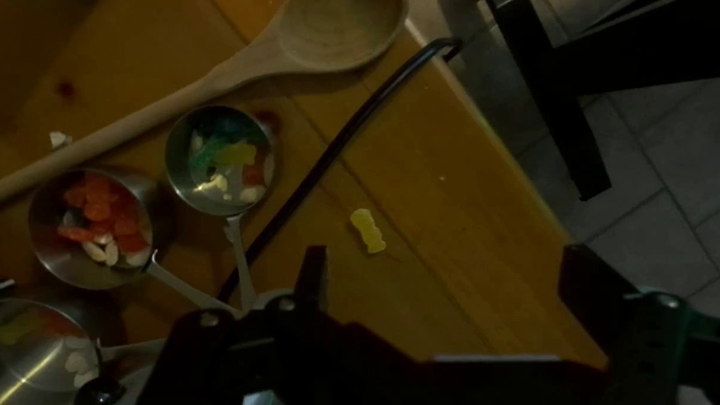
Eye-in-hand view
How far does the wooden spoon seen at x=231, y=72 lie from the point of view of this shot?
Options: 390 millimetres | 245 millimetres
245 millimetres
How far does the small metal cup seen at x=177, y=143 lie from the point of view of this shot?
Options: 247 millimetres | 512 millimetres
247 millimetres
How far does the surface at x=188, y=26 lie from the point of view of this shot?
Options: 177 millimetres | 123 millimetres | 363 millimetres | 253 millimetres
253 millimetres
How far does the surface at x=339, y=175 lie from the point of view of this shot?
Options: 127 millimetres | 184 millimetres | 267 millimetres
267 millimetres
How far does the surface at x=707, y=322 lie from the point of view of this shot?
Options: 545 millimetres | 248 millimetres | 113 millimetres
113 millimetres
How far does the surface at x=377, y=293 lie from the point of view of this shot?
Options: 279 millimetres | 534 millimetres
279 millimetres
